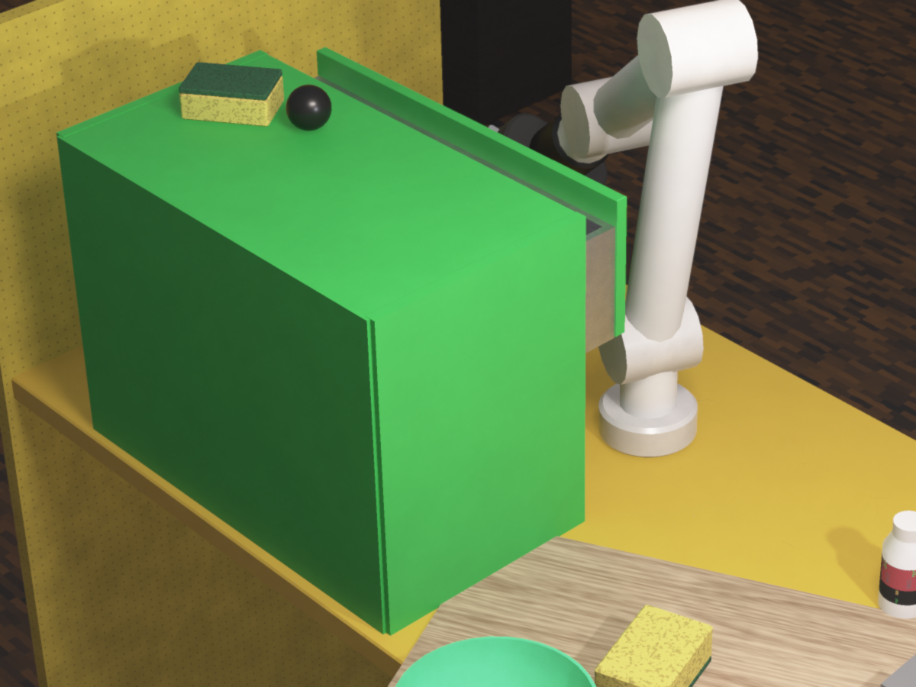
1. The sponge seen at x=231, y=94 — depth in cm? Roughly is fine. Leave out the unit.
237
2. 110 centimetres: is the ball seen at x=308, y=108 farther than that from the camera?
Yes.
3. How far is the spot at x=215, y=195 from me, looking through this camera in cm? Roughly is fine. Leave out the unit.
228
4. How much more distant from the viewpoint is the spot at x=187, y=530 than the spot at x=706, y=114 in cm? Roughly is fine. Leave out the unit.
68
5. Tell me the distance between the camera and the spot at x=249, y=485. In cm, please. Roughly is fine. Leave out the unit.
236
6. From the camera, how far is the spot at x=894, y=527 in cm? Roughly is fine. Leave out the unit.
224
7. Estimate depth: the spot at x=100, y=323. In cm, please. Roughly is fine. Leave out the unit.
246
